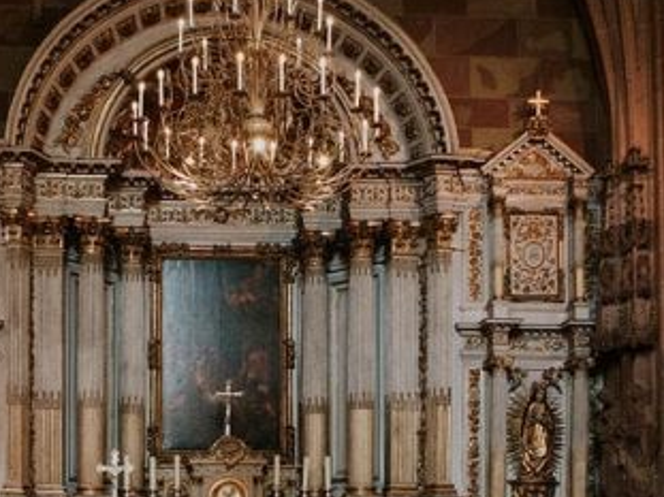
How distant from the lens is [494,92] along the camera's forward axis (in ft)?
71.4

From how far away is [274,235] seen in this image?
21654mm

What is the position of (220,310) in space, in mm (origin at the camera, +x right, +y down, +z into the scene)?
(-1230, 686, 21571)

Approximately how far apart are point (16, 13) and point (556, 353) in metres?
6.94

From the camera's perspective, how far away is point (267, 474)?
826 inches

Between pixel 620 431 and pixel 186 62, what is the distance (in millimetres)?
5903

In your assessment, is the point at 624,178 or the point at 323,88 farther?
the point at 624,178

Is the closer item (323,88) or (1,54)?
(323,88)

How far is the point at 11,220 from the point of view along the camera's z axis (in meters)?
20.5

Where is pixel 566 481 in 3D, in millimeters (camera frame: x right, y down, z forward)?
(2513, 2499, 21049)

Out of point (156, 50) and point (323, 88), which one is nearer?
point (323, 88)

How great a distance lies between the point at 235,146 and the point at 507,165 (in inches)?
242

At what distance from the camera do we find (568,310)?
21190 mm

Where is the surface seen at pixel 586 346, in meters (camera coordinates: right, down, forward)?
(2.73, 1.06, 21.20)

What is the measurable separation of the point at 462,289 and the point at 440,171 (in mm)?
1309

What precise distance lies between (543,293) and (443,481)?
2.34m

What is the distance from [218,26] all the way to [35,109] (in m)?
4.94

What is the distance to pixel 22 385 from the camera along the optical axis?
20492mm

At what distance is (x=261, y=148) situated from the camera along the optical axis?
49.8ft

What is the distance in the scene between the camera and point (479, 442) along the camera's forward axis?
21.0 meters

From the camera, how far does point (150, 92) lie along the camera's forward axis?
21.7 metres
